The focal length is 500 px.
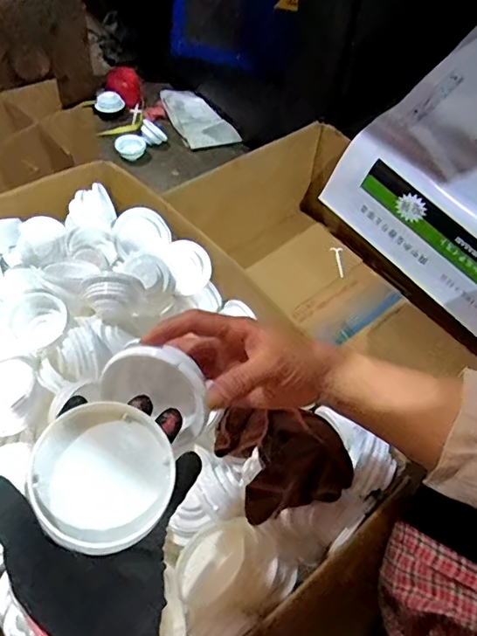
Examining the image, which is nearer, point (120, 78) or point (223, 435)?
point (223, 435)

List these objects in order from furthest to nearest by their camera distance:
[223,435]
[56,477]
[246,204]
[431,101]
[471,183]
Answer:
[246,204] → [431,101] → [471,183] → [223,435] → [56,477]

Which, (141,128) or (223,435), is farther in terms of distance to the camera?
(141,128)

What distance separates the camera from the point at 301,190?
1.201 m

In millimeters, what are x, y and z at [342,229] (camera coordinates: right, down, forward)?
(242, -206, 1170)

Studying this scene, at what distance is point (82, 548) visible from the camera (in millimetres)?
291

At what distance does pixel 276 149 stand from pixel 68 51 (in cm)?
67.8

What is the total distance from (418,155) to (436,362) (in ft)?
1.394

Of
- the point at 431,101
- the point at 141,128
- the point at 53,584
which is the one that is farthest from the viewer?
the point at 141,128

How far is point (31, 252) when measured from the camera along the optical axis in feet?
2.511

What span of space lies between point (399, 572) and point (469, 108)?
0.959 m

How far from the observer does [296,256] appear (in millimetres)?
1260

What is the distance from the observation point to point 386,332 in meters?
1.075

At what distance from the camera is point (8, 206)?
772mm

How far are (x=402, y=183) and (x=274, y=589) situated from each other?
80.6 cm

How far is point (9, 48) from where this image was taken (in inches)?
49.41

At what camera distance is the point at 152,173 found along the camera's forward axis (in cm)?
135.8

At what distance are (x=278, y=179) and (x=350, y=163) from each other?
0.180 m

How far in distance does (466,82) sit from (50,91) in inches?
37.88

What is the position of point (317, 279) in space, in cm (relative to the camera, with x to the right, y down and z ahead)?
(18.9, -9.1, 120.3)

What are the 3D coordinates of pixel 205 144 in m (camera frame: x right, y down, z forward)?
(-0.091, -0.484, 1.405)

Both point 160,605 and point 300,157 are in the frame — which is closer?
point 160,605

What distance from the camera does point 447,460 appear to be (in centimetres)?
38.5
